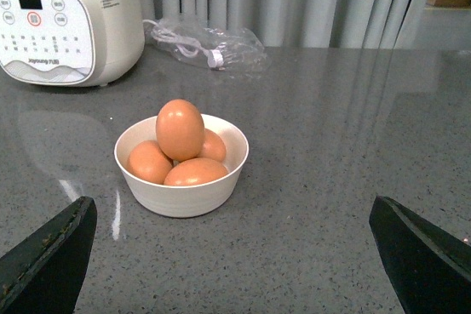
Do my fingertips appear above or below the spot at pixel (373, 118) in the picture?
Below

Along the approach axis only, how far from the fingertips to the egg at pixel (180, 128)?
17.3 cm

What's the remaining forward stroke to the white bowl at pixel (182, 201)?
13.1 cm

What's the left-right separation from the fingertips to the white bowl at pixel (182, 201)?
Left 2.2 cm

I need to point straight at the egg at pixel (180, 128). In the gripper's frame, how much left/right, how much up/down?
Left 2.5 cm / down 7.3 cm

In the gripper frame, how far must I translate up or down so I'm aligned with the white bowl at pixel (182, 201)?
Down 11.6 cm

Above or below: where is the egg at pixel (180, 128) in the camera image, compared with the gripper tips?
Above

